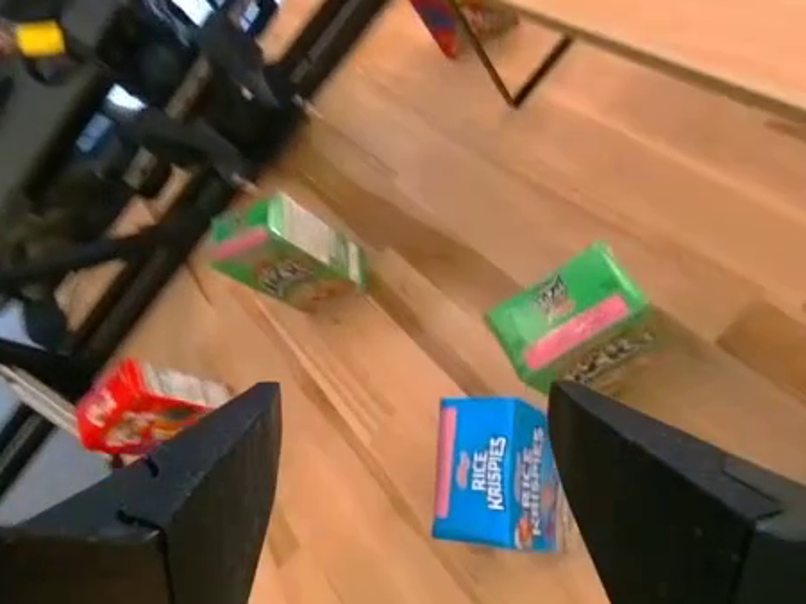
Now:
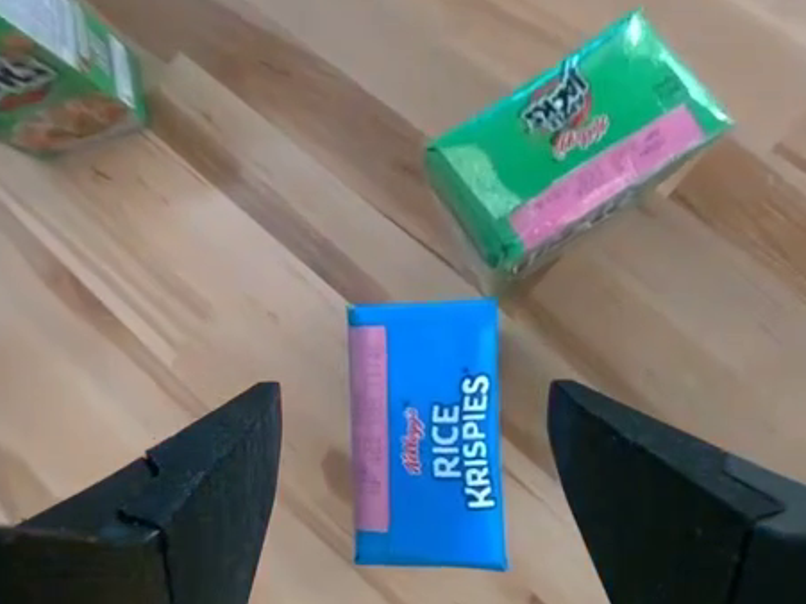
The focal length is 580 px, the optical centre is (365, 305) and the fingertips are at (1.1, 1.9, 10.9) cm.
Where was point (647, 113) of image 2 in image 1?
[596, 299]
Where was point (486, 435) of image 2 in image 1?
[502, 469]
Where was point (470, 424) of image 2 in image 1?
[493, 462]
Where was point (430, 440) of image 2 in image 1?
[472, 470]
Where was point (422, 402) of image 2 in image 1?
[470, 449]
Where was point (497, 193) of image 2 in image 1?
[519, 339]
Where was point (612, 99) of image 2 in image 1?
[577, 291]
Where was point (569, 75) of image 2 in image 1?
[556, 278]
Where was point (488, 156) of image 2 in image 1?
[518, 319]
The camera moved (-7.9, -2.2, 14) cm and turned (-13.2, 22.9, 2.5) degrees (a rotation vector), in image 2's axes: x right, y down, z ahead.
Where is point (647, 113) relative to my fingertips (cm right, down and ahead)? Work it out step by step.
Match in image 1: (596, 299)
Lens distortion: small
Without the rotation = (596, 299) rotated by (13.2, -22.9, -2.5) degrees = (352, 161)
Shift in x = 352 − 647 = -295 px
Pixels from centre = 352 − 365 = -13 px
Depth = (focal length × move right − pixels from centre × move ahead) / shift = (580 × (-7.9) − (-13) × 14) / (-295) = (-4582 − (-182)) / (-295) = -4400 / (-295) = 14.9 cm
Right of the camera = (x − centre x) × depth / focal length = (647 − 365) × 14.9 / 580 = 7.2 cm
Down from the camera = (y − centre y) × depth / focal length = (113 − 305) × 14.9 / 580 = -4.9 cm
Offset = (right, down, depth) − fingertips = (7.2, -4.9, 14.9) − (1.1, 1.9, 10.9) = (6.1, -6.8, 4.0) cm
If I closed now, would that point be between the fingertips? no
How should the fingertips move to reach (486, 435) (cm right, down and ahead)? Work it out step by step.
Match in image 1: (502, 469)
Lens distortion: small
Without the rotation = (502, 469) rotated by (13.2, -22.9, -2.5) degrees = (269, 328)
Shift in x = 269 − 486 = -217 px
Pixels from centre = 269 − 365 = -96 px
Depth = (focal length × move right − pixels from centre × move ahead) / shift = (580 × (-7.9) − (-96) × 14) / (-217) = (-4582 − (-1344)) / (-217) = -3238 / (-217) = 14.9 cm
Right of the camera = (x − centre x) × depth / focal length = (486 − 365) × 14.9 / 580 = 3.1 cm
Down from the camera = (y − centre y) × depth / focal length = (435 − 305) × 14.9 / 580 = 3.3 cm
Offset = (right, down, depth) − fingertips = (3.1, 3.3, 14.9) − (1.1, 1.9, 10.9) = (2.0, 1.4, 4.0) cm
If I closed now, would that point be between the fingertips? no
